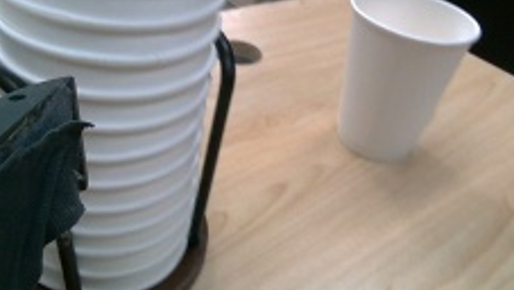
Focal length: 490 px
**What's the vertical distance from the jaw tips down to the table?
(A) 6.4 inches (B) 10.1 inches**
A

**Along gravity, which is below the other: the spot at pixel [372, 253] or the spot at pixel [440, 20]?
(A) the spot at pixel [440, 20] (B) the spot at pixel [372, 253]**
B

